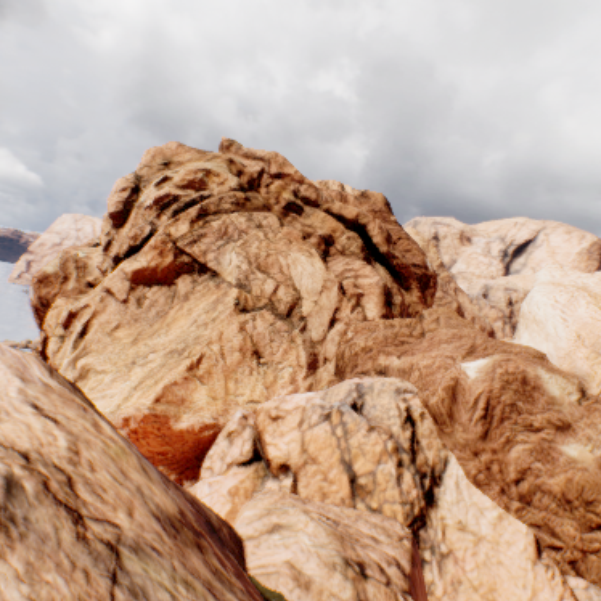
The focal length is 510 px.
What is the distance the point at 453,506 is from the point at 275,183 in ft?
98.0

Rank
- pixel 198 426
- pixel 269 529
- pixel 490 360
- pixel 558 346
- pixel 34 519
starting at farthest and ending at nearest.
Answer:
pixel 558 346, pixel 198 426, pixel 490 360, pixel 269 529, pixel 34 519

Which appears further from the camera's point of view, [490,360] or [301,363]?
[301,363]

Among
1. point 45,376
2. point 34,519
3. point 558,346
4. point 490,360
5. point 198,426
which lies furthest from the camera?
point 558,346

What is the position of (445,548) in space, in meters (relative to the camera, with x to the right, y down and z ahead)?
(7.24, 12.11, 26.14)

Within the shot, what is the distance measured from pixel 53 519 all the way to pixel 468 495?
1092 inches

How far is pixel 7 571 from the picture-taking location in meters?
3.35

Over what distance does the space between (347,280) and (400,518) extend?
67.9ft

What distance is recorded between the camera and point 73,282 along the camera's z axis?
52865mm

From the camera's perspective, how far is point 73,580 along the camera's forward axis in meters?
3.54

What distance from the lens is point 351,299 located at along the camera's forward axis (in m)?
41.5

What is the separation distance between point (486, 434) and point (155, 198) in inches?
1122

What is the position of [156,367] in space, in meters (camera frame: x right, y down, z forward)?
(-9.27, 4.23, 34.83)

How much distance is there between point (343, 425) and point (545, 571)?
38.9 ft

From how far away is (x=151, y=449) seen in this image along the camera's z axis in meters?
33.5

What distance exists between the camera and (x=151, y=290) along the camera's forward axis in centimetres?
3904

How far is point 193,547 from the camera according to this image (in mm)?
4654

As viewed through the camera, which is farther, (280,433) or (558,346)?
(558,346)

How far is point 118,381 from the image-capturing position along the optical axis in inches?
1362

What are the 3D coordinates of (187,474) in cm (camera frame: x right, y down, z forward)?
(-702, 1086, 3419)

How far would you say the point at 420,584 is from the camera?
33.2 ft

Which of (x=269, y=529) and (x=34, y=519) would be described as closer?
(x=34, y=519)

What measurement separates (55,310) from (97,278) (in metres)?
4.39
